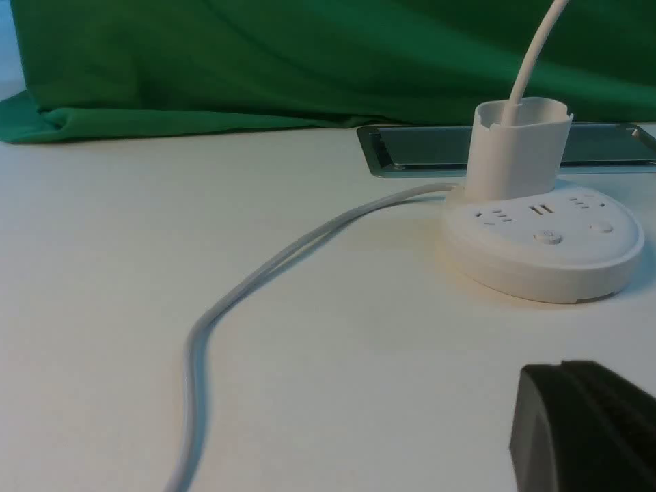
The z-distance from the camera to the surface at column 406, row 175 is 21.2 inches.
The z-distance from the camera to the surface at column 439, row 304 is 15.2 inches.
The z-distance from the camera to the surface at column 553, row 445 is 3.7 inches.
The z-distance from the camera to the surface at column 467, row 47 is 24.2 inches.
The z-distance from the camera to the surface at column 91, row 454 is 11.3 inches.
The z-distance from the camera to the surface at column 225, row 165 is 21.7 inches.
